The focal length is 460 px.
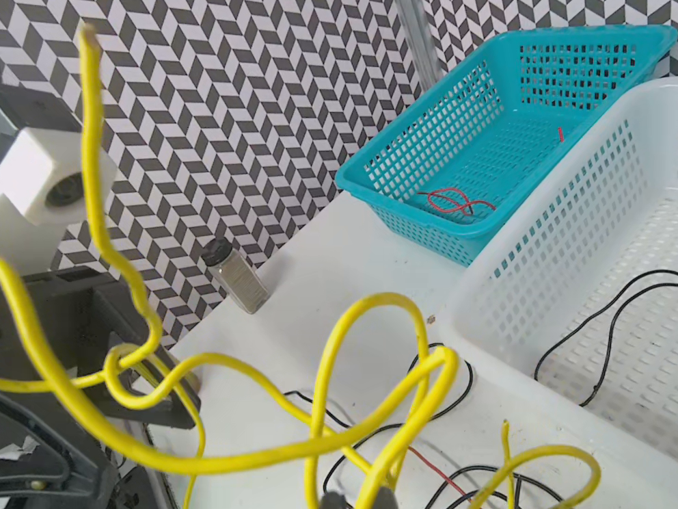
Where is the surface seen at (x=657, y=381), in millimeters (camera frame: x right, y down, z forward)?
(261, 97, 381)

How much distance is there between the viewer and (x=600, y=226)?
456mm

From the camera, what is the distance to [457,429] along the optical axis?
1.445 ft

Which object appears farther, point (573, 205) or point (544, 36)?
point (544, 36)

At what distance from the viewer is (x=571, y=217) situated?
0.433 meters

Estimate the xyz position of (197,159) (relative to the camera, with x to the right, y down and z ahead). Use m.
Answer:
(-0.214, -0.136, 0.695)

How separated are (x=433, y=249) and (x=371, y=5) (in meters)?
0.442

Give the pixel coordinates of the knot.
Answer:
(127,372)

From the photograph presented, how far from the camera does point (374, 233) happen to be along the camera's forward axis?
701mm

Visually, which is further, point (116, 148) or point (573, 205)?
point (116, 148)

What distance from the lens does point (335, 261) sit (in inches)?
27.07

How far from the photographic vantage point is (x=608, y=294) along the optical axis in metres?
0.451

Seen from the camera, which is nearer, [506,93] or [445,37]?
[506,93]

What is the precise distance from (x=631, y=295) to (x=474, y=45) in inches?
19.47

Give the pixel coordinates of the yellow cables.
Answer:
[92, 129]

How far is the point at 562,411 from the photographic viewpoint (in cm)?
29.5

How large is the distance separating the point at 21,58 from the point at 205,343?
1.354ft

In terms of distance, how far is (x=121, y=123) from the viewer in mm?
623

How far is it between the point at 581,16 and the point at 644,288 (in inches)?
13.64
